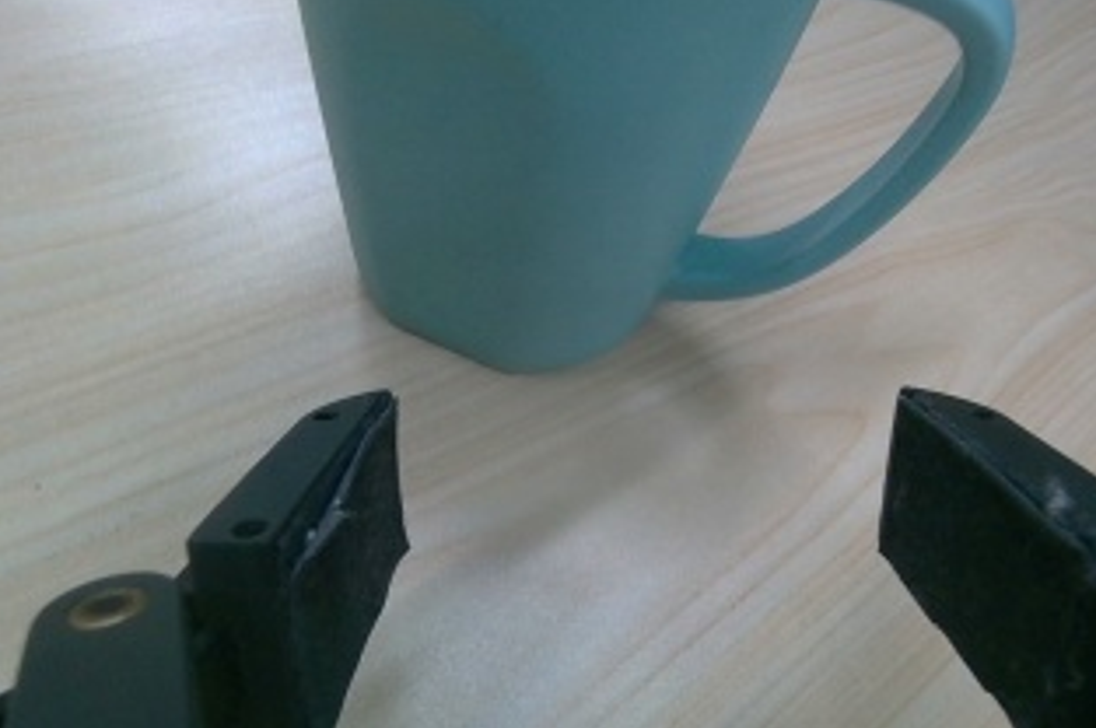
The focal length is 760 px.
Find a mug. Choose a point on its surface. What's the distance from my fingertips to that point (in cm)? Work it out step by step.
Where the fingertips would meet: at (636, 442), depth ≈ 11.4 cm
Mug: at (562, 148), depth ≈ 11.1 cm
Ahead = object depth − fingertip depth = 11.1 − 11.4 = -0.3 cm
Right of the fingertips ≈ -1.1 cm
Down from the fingertips ≈ -4.3 cm
Distance = √(ahead² + right² + down²) = √((-0.3)² + (-1.1)² + (-4.3)²) = 4.4 cm
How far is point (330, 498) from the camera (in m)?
0.078
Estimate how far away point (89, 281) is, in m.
0.158
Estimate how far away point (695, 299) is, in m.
0.161
